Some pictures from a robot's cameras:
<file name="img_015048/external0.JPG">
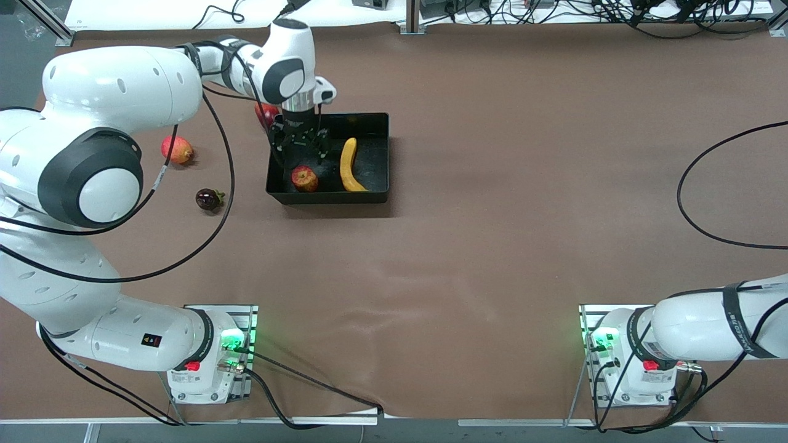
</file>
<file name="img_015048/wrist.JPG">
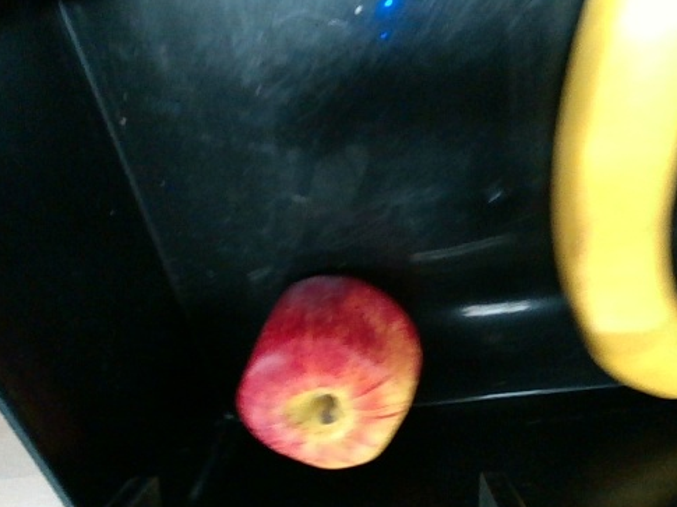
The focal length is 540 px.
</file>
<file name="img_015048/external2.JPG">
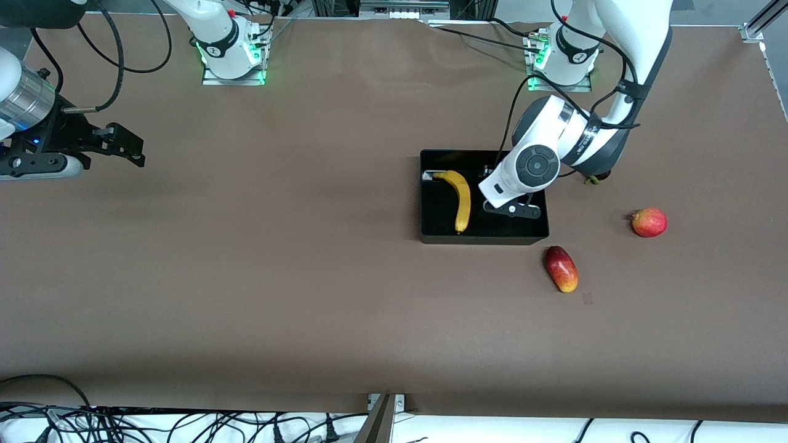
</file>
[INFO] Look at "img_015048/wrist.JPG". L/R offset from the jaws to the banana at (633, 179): right 100 mm
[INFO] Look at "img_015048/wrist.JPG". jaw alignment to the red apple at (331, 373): right 1 mm; up 28 mm
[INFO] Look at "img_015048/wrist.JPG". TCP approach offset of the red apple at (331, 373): 27 mm
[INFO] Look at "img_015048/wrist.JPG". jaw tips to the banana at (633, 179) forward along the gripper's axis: 20 mm
